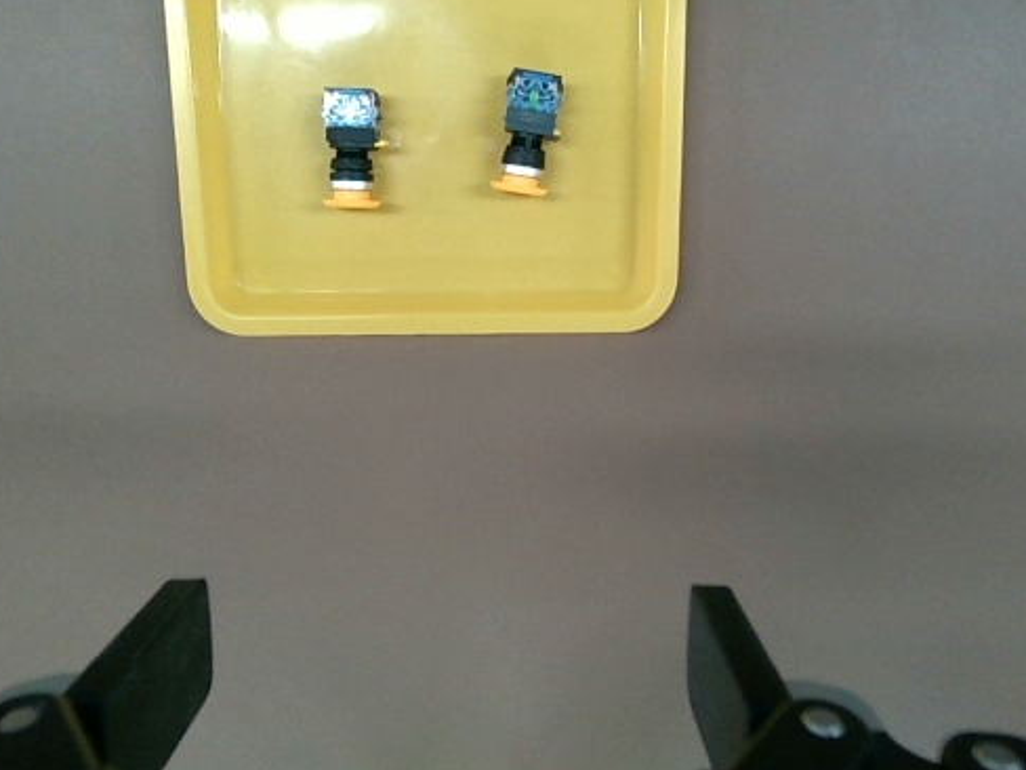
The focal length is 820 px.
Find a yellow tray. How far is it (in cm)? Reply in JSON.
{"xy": [419, 13], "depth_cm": 54.7}
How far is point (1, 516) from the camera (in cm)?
61.2
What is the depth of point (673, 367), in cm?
59.4
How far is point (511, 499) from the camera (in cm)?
61.3
